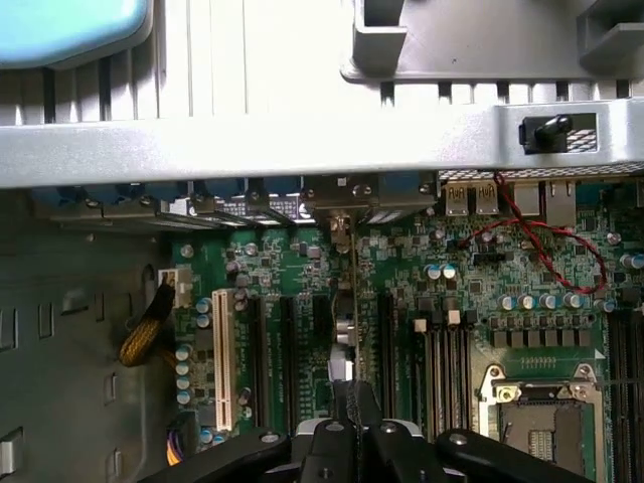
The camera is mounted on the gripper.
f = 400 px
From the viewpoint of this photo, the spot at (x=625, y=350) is 24.5 cm away.
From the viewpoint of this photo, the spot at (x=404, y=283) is 25.3 cm away.
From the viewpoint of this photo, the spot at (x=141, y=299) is 23.2 cm away.
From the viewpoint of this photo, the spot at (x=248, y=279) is 25.6 cm away.
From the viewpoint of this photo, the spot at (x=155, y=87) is 27.3 cm away.
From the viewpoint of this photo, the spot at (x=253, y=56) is 27.2 cm away.
